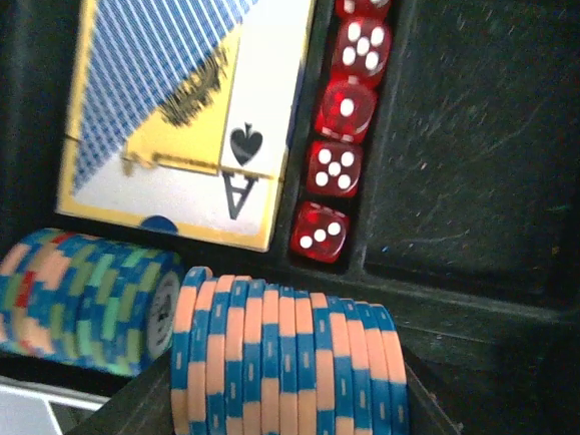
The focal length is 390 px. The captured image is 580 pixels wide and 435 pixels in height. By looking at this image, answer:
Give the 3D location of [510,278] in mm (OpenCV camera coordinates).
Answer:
(76, 21, 136)

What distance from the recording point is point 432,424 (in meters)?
0.061

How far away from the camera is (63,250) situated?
11.0cm

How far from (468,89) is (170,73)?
94 mm

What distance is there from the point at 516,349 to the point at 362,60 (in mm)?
110

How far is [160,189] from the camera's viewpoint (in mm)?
112

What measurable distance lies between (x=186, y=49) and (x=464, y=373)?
140 millimetres

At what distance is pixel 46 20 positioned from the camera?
10.7cm

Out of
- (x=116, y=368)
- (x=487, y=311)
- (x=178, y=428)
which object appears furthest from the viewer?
(x=487, y=311)

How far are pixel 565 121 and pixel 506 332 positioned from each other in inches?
2.85

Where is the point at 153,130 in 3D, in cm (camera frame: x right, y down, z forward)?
(-3.9, -2.5, 11.1)

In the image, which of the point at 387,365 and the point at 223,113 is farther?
the point at 223,113

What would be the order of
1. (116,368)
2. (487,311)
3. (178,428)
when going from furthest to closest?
(487,311), (116,368), (178,428)

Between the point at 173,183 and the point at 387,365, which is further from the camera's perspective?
the point at 173,183

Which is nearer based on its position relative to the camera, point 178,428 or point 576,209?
point 178,428

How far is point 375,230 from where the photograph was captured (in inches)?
5.33

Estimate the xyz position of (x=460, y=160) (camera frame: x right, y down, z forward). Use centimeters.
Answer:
(5.7, -1.9, 13.3)

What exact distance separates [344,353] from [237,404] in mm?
21

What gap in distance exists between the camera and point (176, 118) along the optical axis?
0.111 meters

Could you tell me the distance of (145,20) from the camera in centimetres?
11.0

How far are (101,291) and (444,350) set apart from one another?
113mm

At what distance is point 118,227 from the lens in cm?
11.9

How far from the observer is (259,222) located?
0.113 meters
